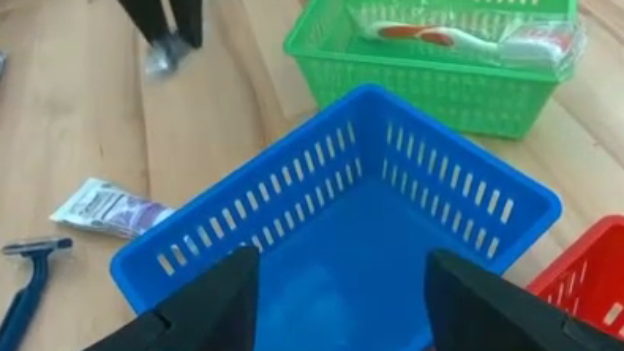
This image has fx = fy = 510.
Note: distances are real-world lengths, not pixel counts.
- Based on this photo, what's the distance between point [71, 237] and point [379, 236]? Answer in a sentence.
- A string stretched from point [71, 237] to point [379, 236] would measure 0.178 m.
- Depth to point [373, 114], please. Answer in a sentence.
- In this image, the depth of point [373, 114] is roughly 0.267 m.
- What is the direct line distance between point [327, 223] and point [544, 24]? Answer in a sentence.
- The real-world distance between point [327, 223] and point [544, 24] is approximately 0.150 m.
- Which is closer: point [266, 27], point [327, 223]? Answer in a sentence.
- Of point [266, 27] and point [327, 223], nearest the camera position is point [327, 223].
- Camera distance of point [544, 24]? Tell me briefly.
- Along the camera's viewing axis, point [544, 24] is 0.259 m out.
